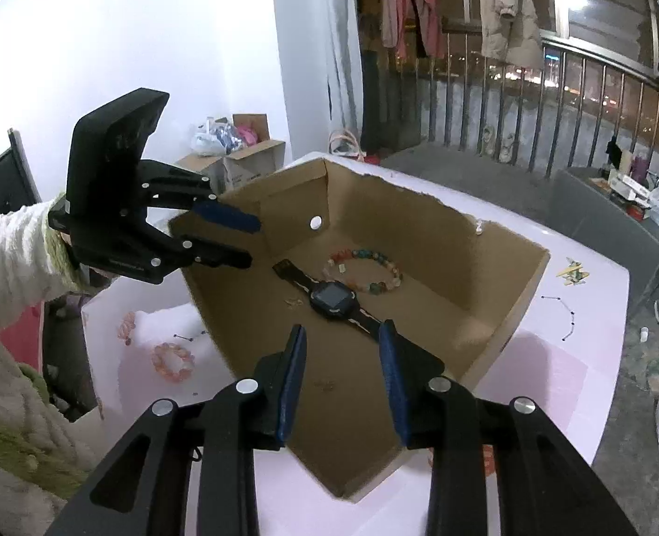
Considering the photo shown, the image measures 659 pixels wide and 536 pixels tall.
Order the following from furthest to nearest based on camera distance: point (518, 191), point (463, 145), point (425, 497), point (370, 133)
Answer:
point (463, 145)
point (370, 133)
point (518, 191)
point (425, 497)

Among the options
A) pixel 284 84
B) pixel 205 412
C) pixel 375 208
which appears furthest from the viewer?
pixel 284 84

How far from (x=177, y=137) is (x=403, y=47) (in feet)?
4.499

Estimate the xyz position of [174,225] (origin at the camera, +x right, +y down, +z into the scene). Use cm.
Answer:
(-16.4, -4.4, 27.1)

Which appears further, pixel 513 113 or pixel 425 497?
pixel 513 113

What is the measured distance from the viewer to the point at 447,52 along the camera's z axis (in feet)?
5.050

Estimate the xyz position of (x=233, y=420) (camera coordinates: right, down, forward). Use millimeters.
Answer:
(-25, 39, 64)

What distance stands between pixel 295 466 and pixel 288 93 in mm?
1346

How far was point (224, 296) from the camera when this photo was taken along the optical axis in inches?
13.35

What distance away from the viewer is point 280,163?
1.414m

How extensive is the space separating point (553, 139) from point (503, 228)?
2.012 meters

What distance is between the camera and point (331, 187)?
377mm

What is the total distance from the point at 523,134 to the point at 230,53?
195.0cm

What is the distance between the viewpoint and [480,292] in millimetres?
251

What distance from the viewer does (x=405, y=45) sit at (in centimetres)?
129.5

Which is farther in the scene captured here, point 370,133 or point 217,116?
point 370,133

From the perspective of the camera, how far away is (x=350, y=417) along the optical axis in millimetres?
217

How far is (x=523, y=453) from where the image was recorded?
0.046m

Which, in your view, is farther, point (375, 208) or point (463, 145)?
point (463, 145)

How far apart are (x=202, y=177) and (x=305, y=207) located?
0.169 metres

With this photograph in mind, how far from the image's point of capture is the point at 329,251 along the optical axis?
1.272 feet

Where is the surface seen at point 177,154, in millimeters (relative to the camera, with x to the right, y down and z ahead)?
(-828, -609, 1321)

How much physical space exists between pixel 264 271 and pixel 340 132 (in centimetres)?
123.2
